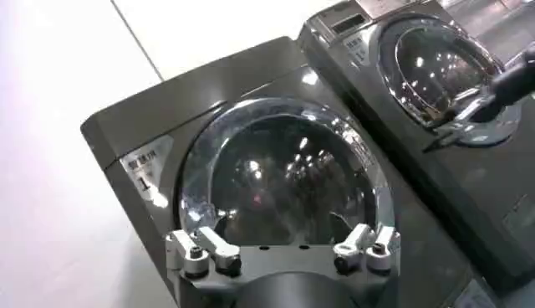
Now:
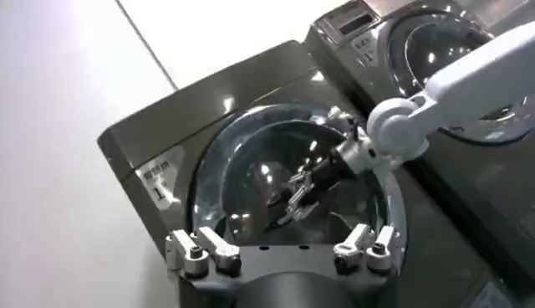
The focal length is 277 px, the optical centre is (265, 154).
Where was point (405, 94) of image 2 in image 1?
[395, 96]
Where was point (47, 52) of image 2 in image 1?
[28, 39]
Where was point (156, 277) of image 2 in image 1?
[137, 276]
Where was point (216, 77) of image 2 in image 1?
[208, 68]
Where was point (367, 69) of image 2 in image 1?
[358, 69]
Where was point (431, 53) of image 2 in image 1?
[420, 58]
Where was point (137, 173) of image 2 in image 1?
[122, 162]
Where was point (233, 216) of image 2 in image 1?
[221, 212]
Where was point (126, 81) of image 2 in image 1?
[113, 74]
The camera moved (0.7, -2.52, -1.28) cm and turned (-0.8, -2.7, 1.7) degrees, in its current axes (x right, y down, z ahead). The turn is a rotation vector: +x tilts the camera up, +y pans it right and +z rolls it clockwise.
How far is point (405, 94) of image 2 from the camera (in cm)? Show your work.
In image 1: (395, 96)
Lens distortion: small
Without the rotation = (395, 96) rotated by (0.8, 2.7, -1.7) degrees = (410, 86)
Parallax in y = 86 - 94 = -8 px, too small to triangulate
Depth by eye ≈ 84.9 cm
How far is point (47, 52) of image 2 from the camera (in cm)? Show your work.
In image 1: (28, 39)
Lens distortion: small
Without the rotation = (28, 39) rotated by (0.8, 2.7, -1.7) degrees = (45, 46)
Parallax in y = 46 - 52 = -6 px, too small to triangulate
Depth by eye ≈ 148.1 cm
